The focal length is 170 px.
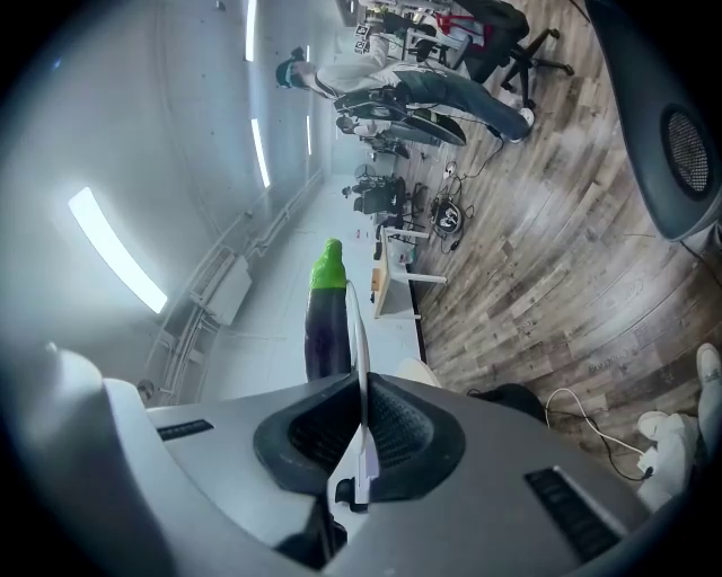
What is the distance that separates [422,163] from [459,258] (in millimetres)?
2285

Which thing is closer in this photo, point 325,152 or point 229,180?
point 229,180

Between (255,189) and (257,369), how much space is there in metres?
3.895

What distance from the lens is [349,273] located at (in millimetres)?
3181

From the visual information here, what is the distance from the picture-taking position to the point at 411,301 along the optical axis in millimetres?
2826

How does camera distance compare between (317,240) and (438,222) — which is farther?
(317,240)

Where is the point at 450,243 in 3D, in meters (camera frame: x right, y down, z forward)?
(1.003, -0.548, 1.839)

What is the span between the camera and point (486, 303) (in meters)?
1.225

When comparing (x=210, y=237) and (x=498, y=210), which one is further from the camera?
(x=210, y=237)

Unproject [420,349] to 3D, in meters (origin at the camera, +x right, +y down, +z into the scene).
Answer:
(0.800, 0.857, 2.334)

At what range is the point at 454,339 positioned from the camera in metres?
1.649

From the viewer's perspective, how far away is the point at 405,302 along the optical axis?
2.808 meters

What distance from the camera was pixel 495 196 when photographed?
1.092 m

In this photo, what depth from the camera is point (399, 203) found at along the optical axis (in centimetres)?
279.8

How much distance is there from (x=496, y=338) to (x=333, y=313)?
4.675 feet

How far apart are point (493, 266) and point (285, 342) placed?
2.569 metres

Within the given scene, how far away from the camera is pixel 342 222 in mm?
4319
